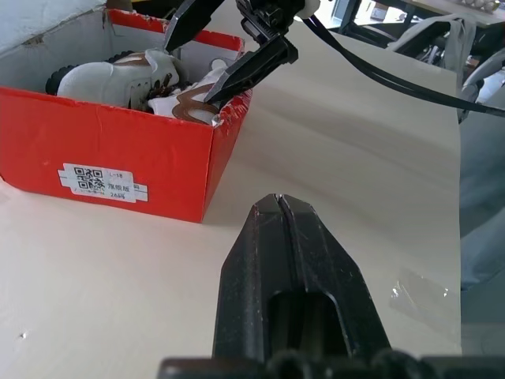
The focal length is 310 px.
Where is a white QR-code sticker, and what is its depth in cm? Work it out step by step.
Pixel: (87, 181)
Edge pixels: (59, 176), (146, 189)
Apparent size = √((146 − 59)² + (189 − 176)²) = 88 px
Physical size ≈ 6.2 cm
Distance from the camera = focal length × physical size / apparent size = 310 × 6.2 / 88 = 21.8 cm
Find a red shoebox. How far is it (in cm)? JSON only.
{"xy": [69, 149], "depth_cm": 20.0}
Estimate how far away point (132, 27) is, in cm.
31.6
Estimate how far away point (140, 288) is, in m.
0.19
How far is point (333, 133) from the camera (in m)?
0.37
